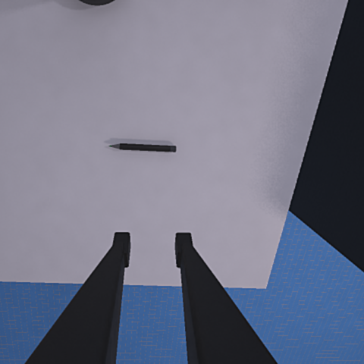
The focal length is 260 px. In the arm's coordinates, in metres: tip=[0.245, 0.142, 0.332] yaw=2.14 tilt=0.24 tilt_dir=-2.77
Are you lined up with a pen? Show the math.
Pen: pixel (145, 147)
Going straight down, the gripper lands at: (145, 150)
Offset right in the picture ≈ -0.001 m
Offset up in the picture ≈ 0.006 m
Picture right, in the arm's axes = (cos(yaw), sin(yaw)) = (cos(2.14), sin(2.14)) = (-0.539, 0.842)
Picture up, in the arm's axes = (-sin(yaw), cos(yaw)) = (-0.842, -0.539)
Move = offset right × picture right + offset up × picture up = -0.001 × (-0.539, 0.842) + 0.006 × (-0.842, -0.539) = (-0.005, -0.004) m
New position = tip + move = (0.245, 0.142) + (-0.005, -0.004) = (0.240, 0.138) m
Distance to move = √((-0.005)² + (-0.004)²) = 0.006 m
Lined up (within 0.02 m)? 0.006 < 0.02, so yes
